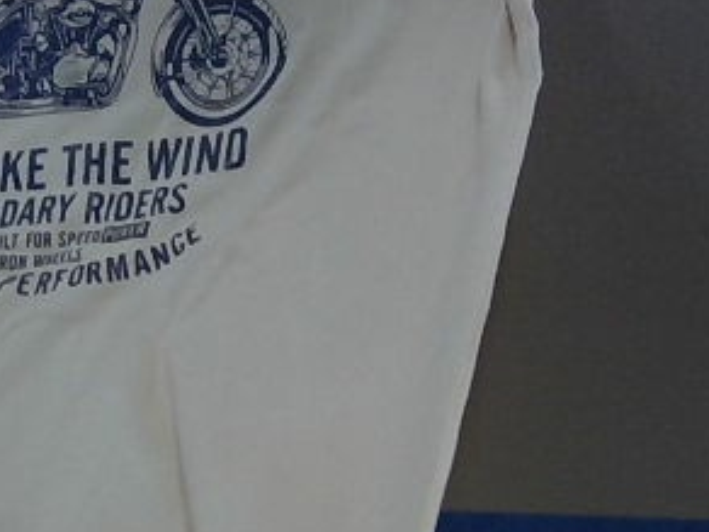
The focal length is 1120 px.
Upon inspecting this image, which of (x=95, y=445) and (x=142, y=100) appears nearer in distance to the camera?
(x=95, y=445)

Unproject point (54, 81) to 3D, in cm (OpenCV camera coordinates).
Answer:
(-11.4, -7.1, 42.2)

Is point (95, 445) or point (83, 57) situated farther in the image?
point (83, 57)

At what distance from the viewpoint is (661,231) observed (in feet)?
1.230

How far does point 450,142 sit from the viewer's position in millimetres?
390

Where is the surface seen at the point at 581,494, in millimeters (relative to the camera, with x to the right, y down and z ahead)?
(72, 73, 366)

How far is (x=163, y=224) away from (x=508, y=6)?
0.469ft

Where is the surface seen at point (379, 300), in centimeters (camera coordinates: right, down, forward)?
(0.8, 1.2, 38.5)

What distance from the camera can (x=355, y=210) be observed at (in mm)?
392

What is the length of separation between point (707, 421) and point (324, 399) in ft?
0.400

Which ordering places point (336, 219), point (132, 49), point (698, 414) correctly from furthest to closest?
point (132, 49) → point (336, 219) → point (698, 414)

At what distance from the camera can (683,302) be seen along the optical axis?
370 millimetres

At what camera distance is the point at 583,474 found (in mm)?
367

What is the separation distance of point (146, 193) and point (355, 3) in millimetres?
101

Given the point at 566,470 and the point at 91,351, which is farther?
the point at 91,351

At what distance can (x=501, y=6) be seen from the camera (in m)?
0.395

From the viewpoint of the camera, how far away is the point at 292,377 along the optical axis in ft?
1.252

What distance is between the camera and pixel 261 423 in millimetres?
377

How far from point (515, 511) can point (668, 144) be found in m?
0.130

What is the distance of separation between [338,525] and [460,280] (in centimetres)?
9.0

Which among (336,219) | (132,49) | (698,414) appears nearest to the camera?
(698,414)

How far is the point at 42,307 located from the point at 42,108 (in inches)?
3.02

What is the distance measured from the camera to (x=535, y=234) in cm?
38.1
